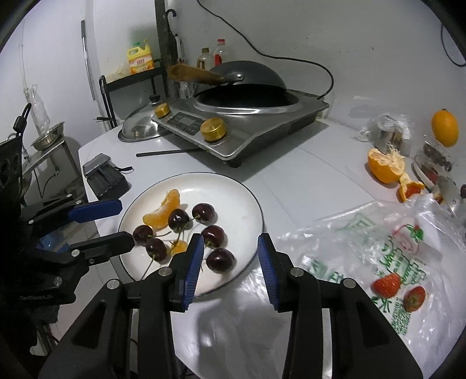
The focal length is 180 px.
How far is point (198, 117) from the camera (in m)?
0.346
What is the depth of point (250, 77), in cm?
39.9
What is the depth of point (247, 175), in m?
0.317
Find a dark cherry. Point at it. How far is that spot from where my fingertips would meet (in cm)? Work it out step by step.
Where the fingertips would meet: pixel (231, 240), depth ≈ 12.9 cm
Dark cherry: pixel (220, 261), depth ≈ 16.8 cm
Forward = object depth - fingertip depth = 16.8 - 12.9 = 3.9 cm
Right of the fingertips ≈ -1.1 cm
Down from the fingertips ≈ 3.4 cm
Straight-line distance = sqrt(forward^2 + right^2 + down^2) = sqrt(3.9^2 + (-1.1)^2 + 3.4^2) = 5.3 cm
